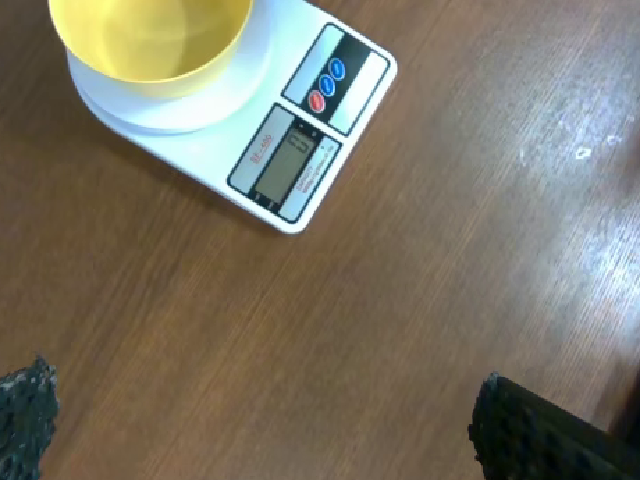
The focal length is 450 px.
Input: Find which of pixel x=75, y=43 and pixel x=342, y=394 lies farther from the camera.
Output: pixel x=342, y=394
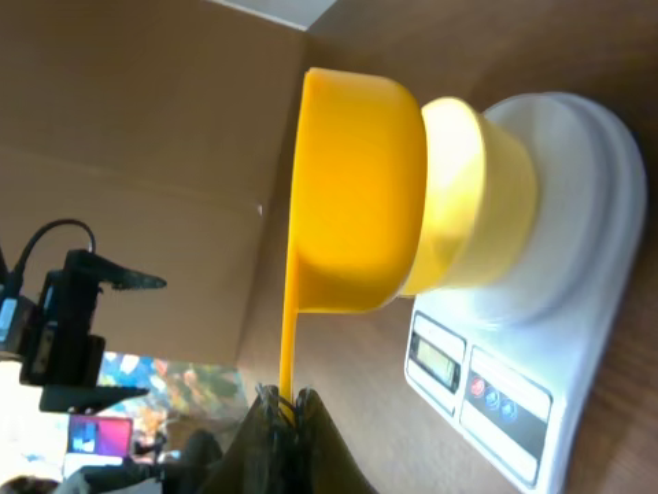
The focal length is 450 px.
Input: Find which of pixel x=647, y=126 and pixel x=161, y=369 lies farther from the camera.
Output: pixel x=161, y=369
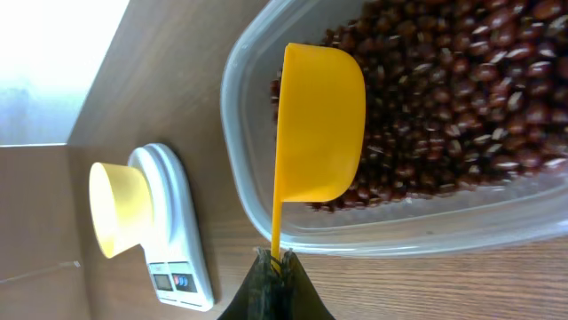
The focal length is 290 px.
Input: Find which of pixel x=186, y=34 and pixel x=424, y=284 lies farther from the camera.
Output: pixel x=186, y=34
